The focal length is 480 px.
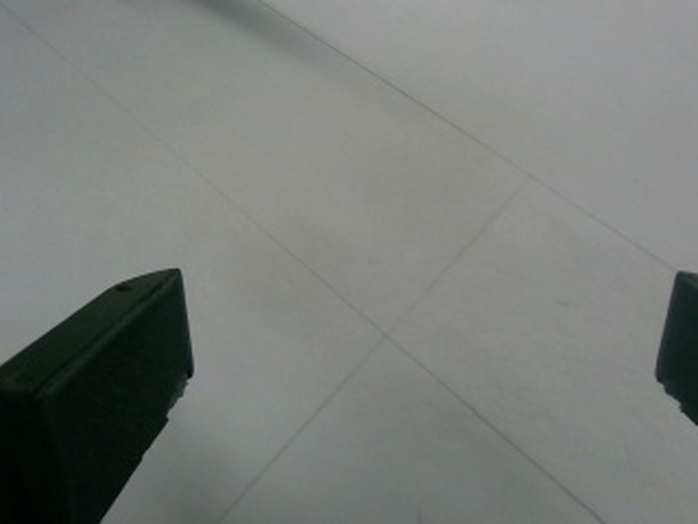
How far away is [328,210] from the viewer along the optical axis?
0.20 m

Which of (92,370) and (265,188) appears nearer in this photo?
(92,370)

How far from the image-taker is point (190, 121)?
0.22 metres

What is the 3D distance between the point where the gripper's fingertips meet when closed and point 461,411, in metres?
0.07

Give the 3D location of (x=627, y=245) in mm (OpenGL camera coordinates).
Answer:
(110, 6, -180)

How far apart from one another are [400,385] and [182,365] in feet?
0.32

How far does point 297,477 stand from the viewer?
6.27 inches

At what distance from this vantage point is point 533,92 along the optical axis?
21.4cm

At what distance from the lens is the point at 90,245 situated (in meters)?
0.20

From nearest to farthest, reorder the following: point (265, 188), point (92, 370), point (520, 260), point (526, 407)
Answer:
point (92, 370)
point (526, 407)
point (520, 260)
point (265, 188)

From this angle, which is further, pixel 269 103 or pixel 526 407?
pixel 269 103

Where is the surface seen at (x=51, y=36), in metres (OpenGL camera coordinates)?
(-0.154, 0.117, -0.254)

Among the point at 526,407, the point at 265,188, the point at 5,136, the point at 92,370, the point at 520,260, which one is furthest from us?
the point at 5,136

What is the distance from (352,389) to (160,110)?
0.521ft

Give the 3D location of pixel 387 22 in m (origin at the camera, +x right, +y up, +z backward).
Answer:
(0.020, 0.122, -0.240)

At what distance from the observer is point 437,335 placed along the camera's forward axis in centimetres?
17.4

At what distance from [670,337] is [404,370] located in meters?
0.10

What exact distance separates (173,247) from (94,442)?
0.14 m

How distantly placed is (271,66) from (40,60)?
4.67 inches

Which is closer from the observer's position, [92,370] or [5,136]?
[92,370]

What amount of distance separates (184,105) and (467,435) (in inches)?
7.49

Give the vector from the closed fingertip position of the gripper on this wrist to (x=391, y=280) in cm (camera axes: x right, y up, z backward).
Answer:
(0.1, -0.1, -7.2)

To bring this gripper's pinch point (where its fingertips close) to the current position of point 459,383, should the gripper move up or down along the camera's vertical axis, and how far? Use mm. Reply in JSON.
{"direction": "down", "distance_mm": 37}

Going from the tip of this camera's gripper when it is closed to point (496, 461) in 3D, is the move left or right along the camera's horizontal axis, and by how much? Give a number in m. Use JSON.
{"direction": "right", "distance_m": 0.033}

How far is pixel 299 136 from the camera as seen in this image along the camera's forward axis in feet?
0.71

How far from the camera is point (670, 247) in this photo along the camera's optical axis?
0.585 ft

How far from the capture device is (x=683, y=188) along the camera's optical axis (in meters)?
0.19
